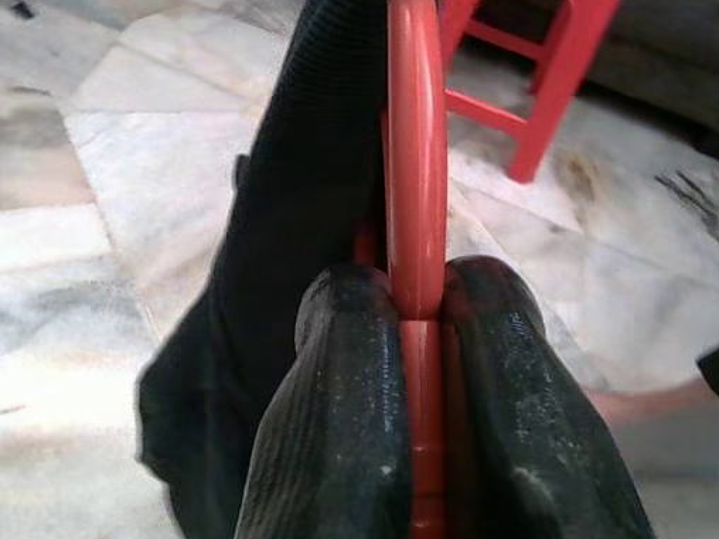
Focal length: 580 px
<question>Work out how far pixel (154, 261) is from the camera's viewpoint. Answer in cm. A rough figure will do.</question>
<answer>89 centimeters.</answer>
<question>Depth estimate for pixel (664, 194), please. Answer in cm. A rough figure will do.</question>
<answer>130 centimeters.</answer>
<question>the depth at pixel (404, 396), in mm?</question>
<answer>66 millimeters.</answer>
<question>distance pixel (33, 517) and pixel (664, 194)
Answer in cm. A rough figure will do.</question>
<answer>134 centimeters.</answer>
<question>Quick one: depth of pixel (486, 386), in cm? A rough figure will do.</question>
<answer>6 centimeters.</answer>
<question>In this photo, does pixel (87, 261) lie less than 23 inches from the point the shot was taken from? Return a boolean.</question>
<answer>False</answer>
